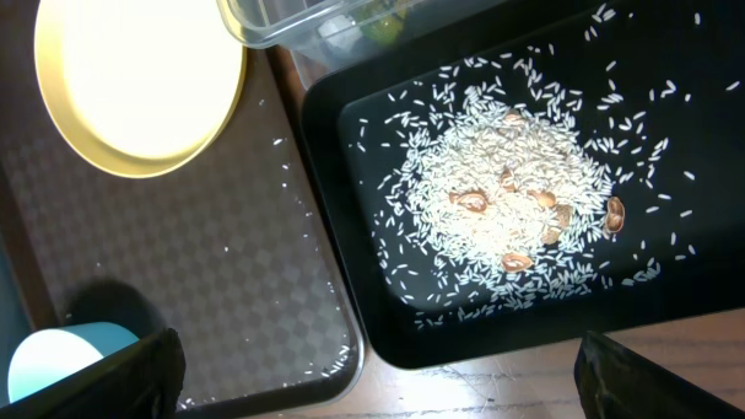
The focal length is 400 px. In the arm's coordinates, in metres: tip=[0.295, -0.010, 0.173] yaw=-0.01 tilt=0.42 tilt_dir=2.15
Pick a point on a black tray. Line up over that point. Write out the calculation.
Black tray: pixel (712, 54)
Going straight down, the gripper lands at: (439, 249)
Gap right in the picture ≈ 0.149 m
Gap up in the picture ≈ 0.115 m
Picture right, in the arm's axes = (cos(yaw), sin(yaw)) = (cos(-0.01), sin(-0.01)) = (1.000, -0.010)
Picture up, in the arm's axes = (-sin(yaw), cos(yaw)) = (0.010, 1.000)
Move = gap right · picture right + gap up · picture up = 0.149 · (1.000, -0.010) + 0.115 · (0.010, 1.000) = (0.150, 0.114) m
New position = tip + move = (0.295, -0.010) + (0.150, 0.114) = (0.445, 0.104) m
Length of the move = √(0.150² + 0.114²) = 0.188 m
Lined up already (within 0.02 m)? 0.188 ≥ 0.02, so no
